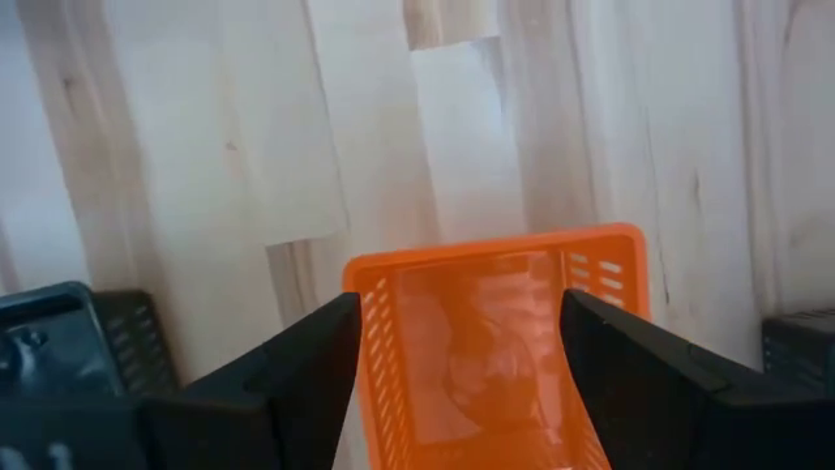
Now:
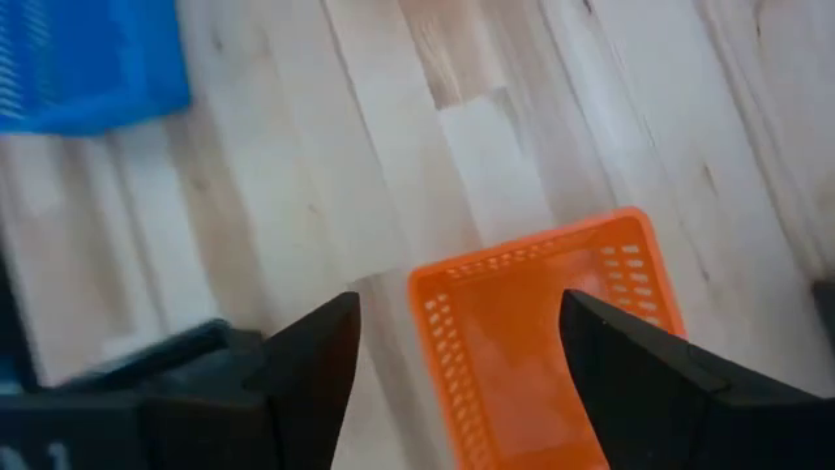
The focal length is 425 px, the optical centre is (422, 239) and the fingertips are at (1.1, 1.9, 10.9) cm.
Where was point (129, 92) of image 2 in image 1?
out of view
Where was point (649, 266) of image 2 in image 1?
[630, 292]
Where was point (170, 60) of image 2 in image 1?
out of view
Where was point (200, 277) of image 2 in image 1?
[66, 208]
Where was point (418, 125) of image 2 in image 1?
[383, 65]
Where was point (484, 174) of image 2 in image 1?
[454, 142]
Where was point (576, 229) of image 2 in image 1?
[556, 238]
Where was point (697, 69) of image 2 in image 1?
[714, 66]
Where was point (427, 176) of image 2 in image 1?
[384, 132]
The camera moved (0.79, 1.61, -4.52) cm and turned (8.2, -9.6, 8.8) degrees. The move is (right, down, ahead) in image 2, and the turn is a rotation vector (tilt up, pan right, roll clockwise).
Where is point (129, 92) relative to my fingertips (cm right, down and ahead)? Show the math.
Same point in image 1: out of view, so can't triangulate
Estimated depth ≈ 22.1 cm
Right of the camera ≈ -15.4 cm
Down from the camera ≈ -7.8 cm
From the fingertips = (right, down, depth) - fingertips = (-15.4, -7.8, 22.1) - (1.1, 1.9, 10.9) = (-16.5, -9.7, 11.2) cm
If I closed now, would that point be between the fingertips? no
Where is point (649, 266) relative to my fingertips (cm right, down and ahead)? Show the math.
Same point in image 1: (630, 292)
Lens distortion: small
With the camera's turn undone = (630, 292) rotated by (-8.2, 9.6, -8.8) degrees = (746, 321)
Parallax in x = 746 - 649 = 97 px
Pixels from centre = 746 - 422 = 324 px
Depth = (focal length * move right - pixels from centre * move ahead) / parallax = (425 * 0.79 - 324 * (-4.52)) / 97 = (335.75 - (-1464.48)) / 97 = 1800.23 / 97 = 18.6 cm
Right of the camera = (x - centre x) * depth / focal length = (649 - 422) * 18.6 / 425 = 9.9 cm
Down from the camera = (y - centre y) * depth / focal length = (266 - 239) * 18.6 / 425 = 1.2 cm
From the fingertips = (right, down, depth) - fingertips = (9.9, 1.2, 18.6) - (1.1, 1.9, 10.9) = (8.8, -0.7, 7.7) cm
If I closed now, would that point be between the fingertips? no
